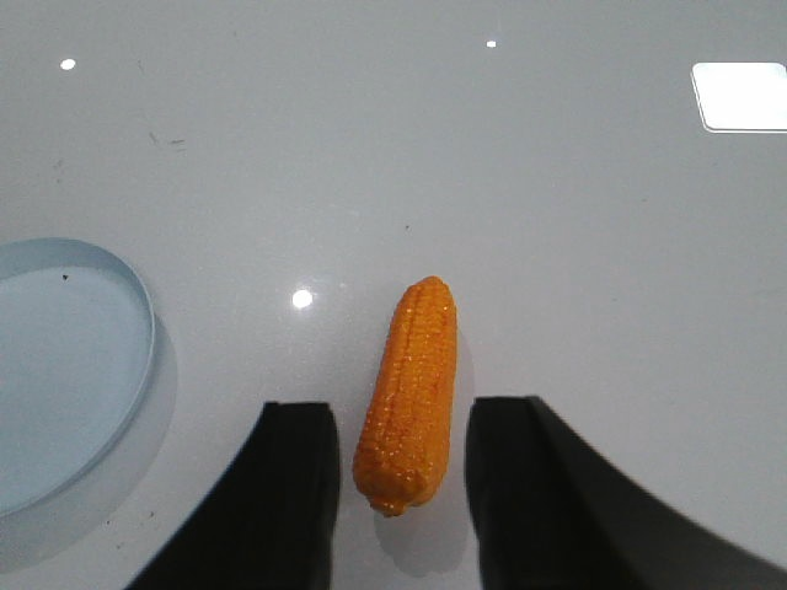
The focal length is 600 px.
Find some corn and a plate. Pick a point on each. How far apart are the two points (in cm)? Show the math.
Corn: pixel (400, 464), depth ≈ 27.9 cm
Plate: pixel (78, 326), depth ≈ 39.2 cm
Gap across the image ≈ 21.2 cm
Depth gap = 39.2 - 27.9 = 11.3 cm
Total distance = sqrt(gap across the image^2 + depth gap^2) = sqrt(21.2^2 + 11.3^2) = 24.0 cm
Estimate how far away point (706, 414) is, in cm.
33.4
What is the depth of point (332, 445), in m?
0.105
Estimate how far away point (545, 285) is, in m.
0.385
